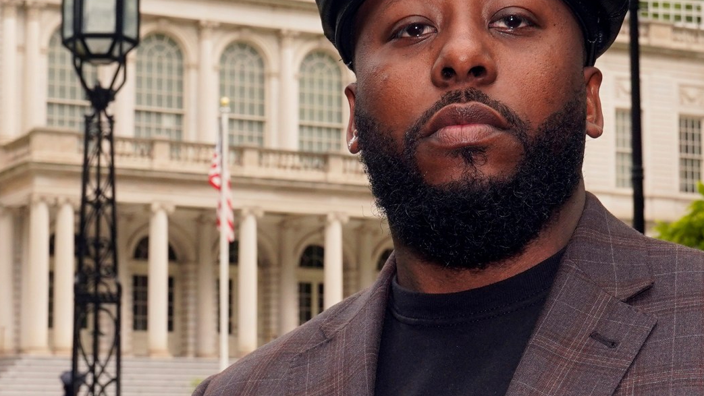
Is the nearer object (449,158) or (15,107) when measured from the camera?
(449,158)

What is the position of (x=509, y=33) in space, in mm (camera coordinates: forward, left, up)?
(2173, -238, 248)

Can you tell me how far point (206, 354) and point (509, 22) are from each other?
39.7 m

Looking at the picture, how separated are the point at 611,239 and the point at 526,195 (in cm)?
19

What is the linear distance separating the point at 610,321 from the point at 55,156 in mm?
36626

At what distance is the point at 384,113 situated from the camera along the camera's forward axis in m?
2.21

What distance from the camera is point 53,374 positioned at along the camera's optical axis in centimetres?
3553

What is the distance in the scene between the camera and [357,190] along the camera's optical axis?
42.1 meters

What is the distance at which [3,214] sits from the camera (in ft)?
131

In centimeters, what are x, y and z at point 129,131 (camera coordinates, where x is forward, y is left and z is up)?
(4297, 670, 199)

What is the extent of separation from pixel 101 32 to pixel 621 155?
41.5 meters

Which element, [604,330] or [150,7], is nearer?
[604,330]

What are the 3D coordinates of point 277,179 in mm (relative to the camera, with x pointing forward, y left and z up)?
(40934, 2156, 517)

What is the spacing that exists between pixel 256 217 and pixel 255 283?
75.3 inches

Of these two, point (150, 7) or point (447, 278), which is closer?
point (447, 278)

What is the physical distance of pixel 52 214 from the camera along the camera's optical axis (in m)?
38.8

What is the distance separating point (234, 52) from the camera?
146 ft

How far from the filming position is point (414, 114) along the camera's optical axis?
2170mm

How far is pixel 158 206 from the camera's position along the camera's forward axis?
3946cm

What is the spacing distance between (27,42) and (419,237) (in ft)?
132

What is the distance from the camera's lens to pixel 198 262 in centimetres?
4270
